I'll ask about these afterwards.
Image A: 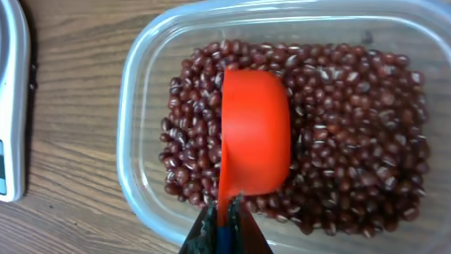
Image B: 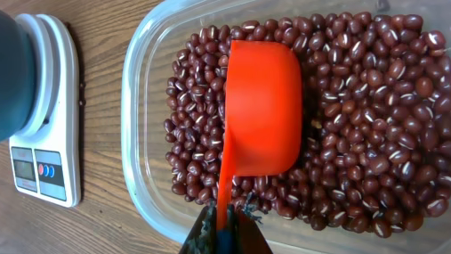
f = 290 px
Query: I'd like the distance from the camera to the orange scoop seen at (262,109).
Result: 10.8 centimeters
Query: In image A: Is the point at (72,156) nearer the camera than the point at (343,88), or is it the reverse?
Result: the point at (343,88)
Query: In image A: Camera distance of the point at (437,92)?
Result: 15.5 centimeters
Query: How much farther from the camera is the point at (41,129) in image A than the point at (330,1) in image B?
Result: 13.0 centimeters
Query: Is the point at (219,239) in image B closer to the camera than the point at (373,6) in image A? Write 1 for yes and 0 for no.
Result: 1
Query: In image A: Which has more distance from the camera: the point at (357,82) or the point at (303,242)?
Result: the point at (303,242)
